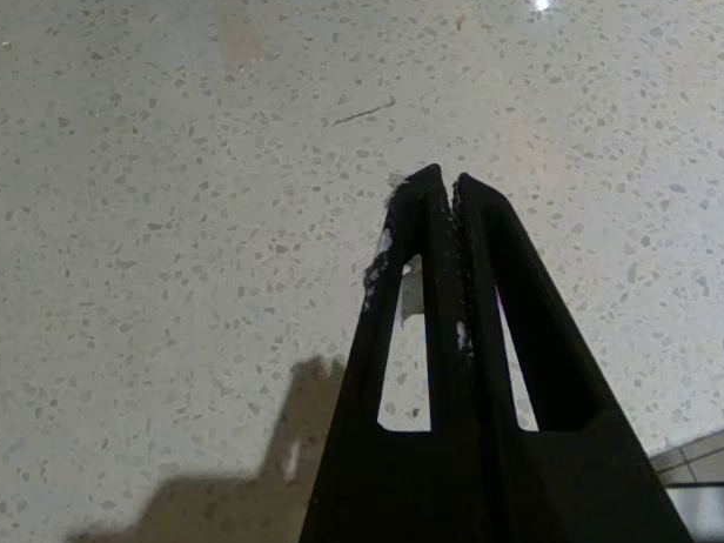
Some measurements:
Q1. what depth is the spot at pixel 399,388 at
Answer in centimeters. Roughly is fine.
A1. ~25 cm

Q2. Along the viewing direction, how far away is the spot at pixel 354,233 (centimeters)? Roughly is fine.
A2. ~27 cm

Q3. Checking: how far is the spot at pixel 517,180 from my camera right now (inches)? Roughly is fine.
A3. ~11 in

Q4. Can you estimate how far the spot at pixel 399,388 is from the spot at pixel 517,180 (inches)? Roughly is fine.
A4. ~4 in

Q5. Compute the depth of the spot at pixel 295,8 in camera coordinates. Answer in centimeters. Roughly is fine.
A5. ~31 cm

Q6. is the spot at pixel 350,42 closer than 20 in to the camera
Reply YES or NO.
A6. YES

